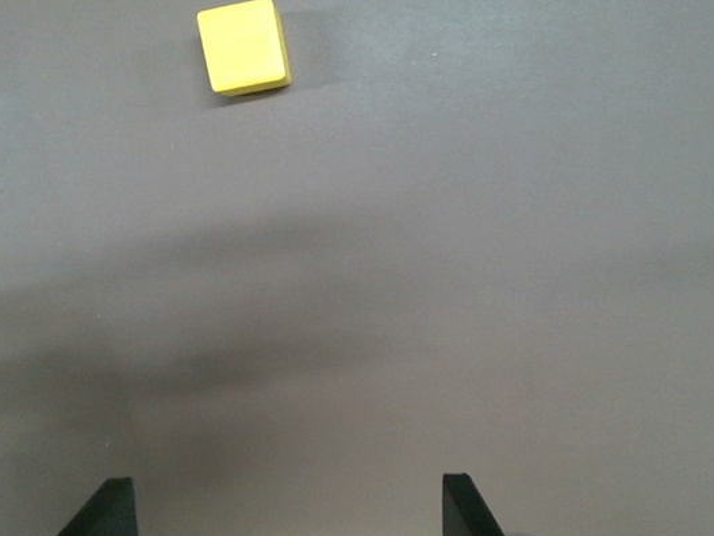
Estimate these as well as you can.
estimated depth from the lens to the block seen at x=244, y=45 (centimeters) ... 34.0
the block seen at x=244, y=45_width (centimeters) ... 5.3
